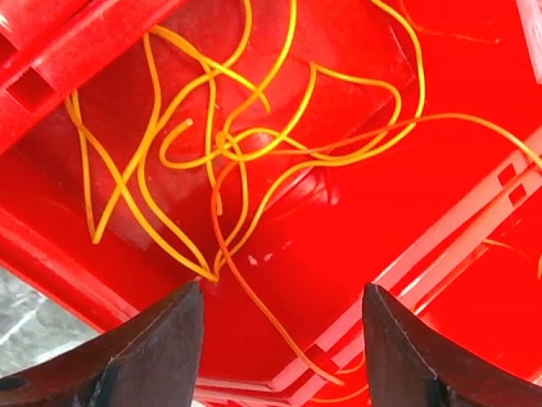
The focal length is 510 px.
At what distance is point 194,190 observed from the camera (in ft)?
0.68

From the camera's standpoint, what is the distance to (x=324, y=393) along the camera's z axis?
0.862 ft

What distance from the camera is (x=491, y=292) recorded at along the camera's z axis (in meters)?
0.27

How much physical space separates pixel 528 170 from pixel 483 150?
16 mm

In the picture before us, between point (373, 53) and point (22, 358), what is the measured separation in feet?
0.64

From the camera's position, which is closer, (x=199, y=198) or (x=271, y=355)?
(x=271, y=355)

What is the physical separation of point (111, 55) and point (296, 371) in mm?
109

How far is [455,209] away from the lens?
164 mm

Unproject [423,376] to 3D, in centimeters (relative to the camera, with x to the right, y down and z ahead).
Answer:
(2.4, 2.7, 7.7)

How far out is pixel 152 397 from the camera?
98 mm

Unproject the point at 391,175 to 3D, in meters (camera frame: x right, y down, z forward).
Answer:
(0.046, -0.011, 0.191)

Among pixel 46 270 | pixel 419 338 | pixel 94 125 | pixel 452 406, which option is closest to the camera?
pixel 452 406

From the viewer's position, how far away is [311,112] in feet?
0.69

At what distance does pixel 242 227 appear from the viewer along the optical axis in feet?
0.72

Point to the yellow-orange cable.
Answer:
(225, 143)

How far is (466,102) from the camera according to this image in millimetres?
190

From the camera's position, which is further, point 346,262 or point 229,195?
point 229,195

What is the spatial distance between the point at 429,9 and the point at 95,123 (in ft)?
0.41
